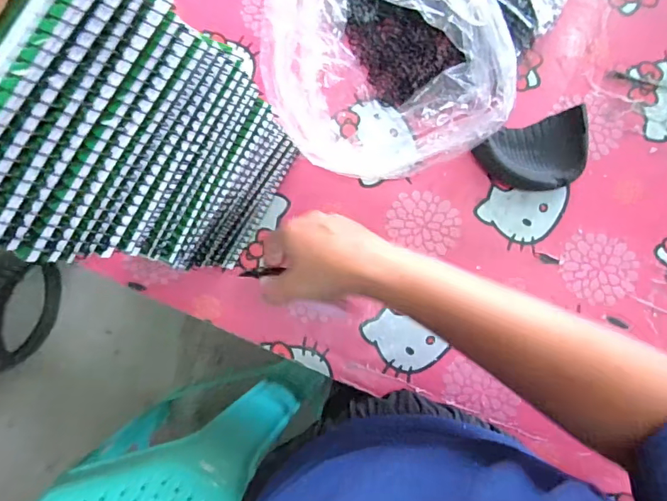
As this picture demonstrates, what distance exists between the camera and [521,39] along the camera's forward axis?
0.42 m

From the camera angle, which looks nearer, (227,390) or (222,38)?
(222,38)

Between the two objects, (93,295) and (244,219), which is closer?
(244,219)

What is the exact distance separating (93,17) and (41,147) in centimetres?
5.6

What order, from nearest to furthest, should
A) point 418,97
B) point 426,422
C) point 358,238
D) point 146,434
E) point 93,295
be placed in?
1. point 358,238
2. point 426,422
3. point 418,97
4. point 146,434
5. point 93,295

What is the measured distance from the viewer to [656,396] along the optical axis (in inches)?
10.16

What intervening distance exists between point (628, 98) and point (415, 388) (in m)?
0.33

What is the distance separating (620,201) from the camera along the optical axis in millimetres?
406

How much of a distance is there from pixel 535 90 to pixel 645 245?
0.568 ft

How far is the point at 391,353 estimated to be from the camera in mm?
425

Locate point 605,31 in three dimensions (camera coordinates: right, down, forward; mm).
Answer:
(260, -209, 423)

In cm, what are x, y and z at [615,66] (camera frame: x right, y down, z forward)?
(26.6, -17.3, 41.7)

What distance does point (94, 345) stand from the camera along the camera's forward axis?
133.9 cm

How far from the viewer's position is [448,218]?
428 millimetres

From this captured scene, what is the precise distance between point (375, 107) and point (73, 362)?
48.15 inches

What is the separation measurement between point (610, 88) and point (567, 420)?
310mm

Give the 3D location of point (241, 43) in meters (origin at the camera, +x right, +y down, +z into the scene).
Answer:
(-0.088, -0.204, 0.472)

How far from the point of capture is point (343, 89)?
0.41 meters

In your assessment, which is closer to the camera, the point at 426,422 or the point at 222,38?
the point at 426,422

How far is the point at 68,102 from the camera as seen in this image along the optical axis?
0.20 meters

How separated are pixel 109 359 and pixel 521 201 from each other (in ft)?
4.02

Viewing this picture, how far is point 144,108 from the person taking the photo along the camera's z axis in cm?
23.9

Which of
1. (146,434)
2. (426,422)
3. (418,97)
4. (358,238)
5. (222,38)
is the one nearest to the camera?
(358,238)
